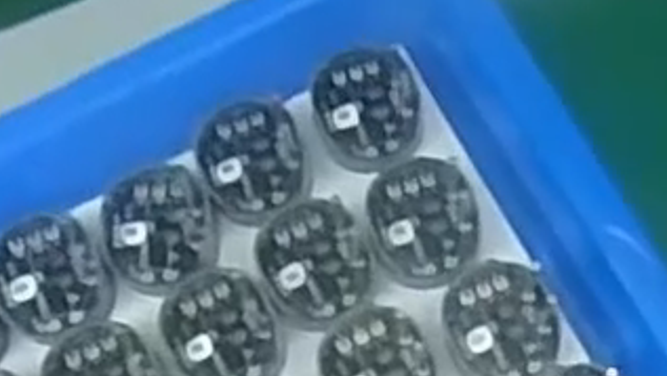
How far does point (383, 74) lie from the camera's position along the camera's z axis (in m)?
0.328

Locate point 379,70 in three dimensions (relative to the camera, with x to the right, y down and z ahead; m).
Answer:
(0.011, -0.028, 0.328)

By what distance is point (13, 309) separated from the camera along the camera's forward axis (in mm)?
316

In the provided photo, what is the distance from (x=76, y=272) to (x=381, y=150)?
7.4 centimetres

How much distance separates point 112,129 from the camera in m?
0.325

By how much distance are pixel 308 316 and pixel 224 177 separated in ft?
0.129

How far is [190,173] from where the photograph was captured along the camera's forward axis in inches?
12.75

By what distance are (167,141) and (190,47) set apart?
0.023 metres

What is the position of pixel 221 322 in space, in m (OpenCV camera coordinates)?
(-0.025, 0.030, 0.310)

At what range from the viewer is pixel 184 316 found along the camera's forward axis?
31.0 cm

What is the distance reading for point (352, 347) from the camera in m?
0.304

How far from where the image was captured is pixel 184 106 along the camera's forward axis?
0.327 metres

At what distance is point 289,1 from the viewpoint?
12.75 inches

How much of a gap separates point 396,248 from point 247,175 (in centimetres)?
3.9

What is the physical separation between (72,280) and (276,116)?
0.059 metres

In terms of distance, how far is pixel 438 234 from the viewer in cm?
31.2

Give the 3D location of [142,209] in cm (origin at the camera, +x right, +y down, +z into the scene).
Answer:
(-4.3, 0.5, 32.2)
